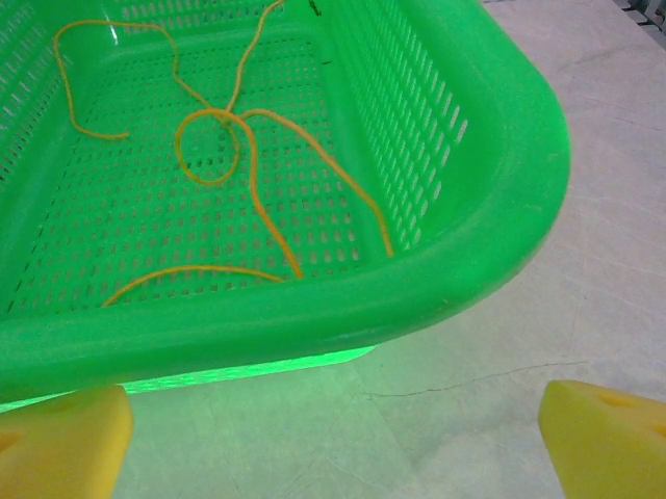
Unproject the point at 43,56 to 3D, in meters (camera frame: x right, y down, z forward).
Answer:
(-0.196, -0.134, 0.279)

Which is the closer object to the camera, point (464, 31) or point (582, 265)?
point (464, 31)

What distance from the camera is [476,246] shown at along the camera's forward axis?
0.262ft

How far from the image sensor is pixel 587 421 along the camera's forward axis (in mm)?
78

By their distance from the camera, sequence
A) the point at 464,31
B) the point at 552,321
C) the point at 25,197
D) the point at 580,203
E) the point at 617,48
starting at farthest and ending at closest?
the point at 617,48
the point at 25,197
the point at 580,203
the point at 552,321
the point at 464,31

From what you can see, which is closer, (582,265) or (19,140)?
(582,265)

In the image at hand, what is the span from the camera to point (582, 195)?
20.9 centimetres

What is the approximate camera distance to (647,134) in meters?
0.235

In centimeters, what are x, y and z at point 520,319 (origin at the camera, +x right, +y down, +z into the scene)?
(8.0, 2.9, 17.0)

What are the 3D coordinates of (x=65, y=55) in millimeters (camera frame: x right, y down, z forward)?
(-195, -145, 300)

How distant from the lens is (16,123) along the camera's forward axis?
0.791 ft

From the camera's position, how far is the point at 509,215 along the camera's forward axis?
0.084 m

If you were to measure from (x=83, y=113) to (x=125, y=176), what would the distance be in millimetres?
87

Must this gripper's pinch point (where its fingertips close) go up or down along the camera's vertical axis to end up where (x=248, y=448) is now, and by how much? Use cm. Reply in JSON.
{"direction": "down", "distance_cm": 3.6}

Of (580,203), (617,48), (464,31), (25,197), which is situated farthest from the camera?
(617,48)

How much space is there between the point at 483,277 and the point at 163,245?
170 mm

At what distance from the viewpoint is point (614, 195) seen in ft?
0.681

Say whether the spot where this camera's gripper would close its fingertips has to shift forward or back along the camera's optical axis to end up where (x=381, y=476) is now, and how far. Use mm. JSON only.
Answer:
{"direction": "forward", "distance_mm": 45}

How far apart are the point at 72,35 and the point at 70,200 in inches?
6.36

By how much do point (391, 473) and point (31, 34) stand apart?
1.125ft

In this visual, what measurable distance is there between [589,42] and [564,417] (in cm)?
32.7

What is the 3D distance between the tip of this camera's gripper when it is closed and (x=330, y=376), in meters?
0.070

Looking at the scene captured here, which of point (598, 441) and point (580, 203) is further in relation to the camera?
point (580, 203)

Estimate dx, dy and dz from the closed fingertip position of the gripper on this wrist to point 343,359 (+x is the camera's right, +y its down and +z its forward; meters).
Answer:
(0.005, 0.006, 0.062)

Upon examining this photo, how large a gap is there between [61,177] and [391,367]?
0.736ft

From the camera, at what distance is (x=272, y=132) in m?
0.256

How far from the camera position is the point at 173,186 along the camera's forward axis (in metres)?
0.233
